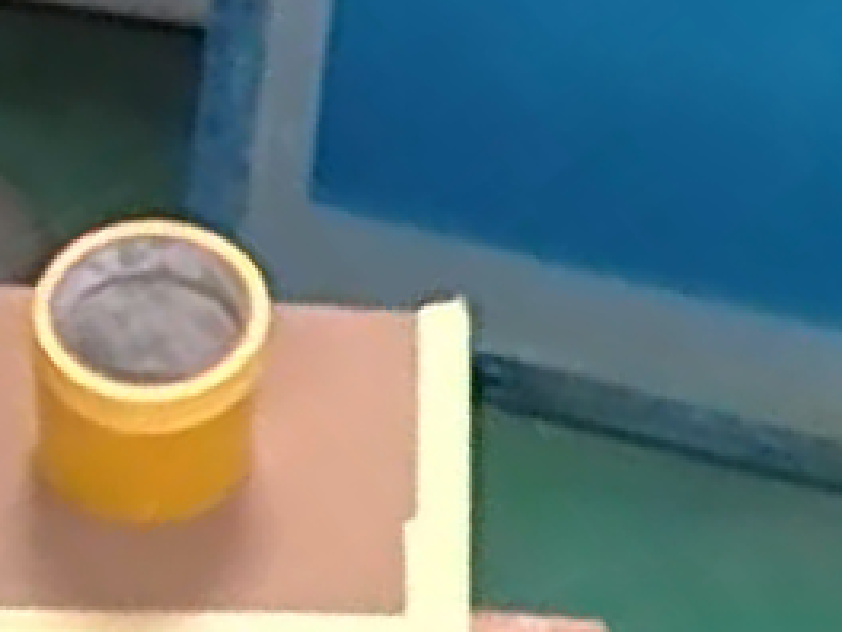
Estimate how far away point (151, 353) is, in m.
0.94
